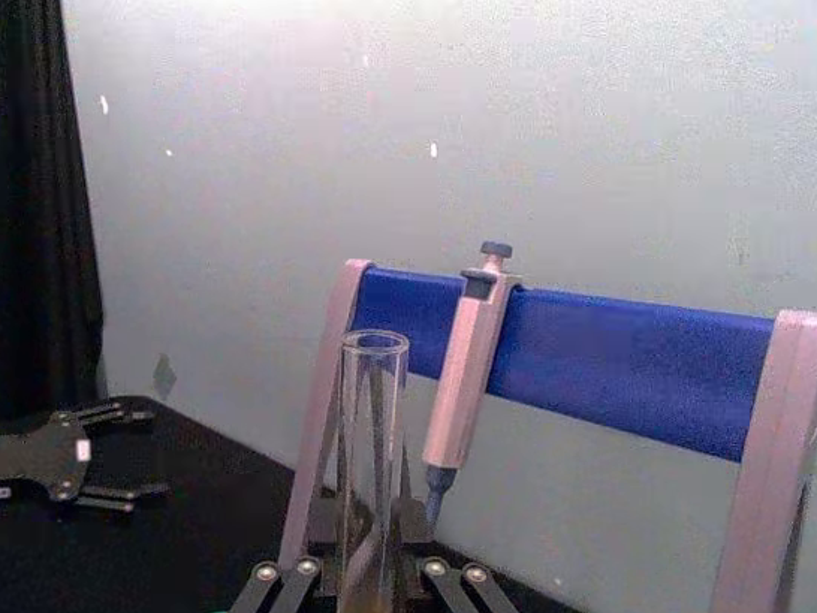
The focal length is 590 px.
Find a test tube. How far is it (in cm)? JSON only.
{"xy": [374, 361], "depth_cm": 12.8}
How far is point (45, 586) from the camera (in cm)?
48.0
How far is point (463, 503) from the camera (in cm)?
53.2
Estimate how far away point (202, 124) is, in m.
0.724
